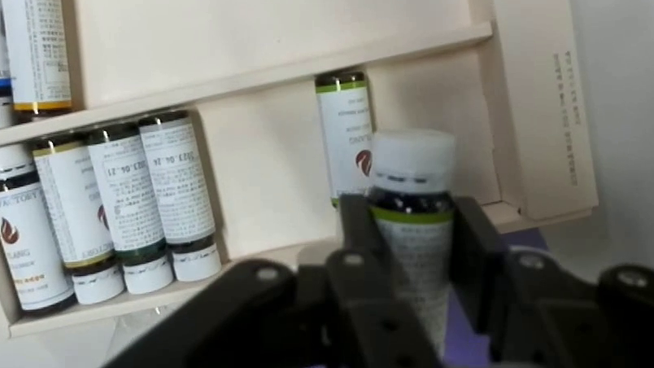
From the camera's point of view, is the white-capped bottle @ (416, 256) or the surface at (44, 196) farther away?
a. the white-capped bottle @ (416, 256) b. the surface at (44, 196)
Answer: b
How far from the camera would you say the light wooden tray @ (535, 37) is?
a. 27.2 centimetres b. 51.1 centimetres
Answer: a
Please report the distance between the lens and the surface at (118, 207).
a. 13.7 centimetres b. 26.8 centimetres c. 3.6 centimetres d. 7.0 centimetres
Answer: b
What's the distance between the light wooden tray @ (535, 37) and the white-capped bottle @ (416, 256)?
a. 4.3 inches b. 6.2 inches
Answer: b
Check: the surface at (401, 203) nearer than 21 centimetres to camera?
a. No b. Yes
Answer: b
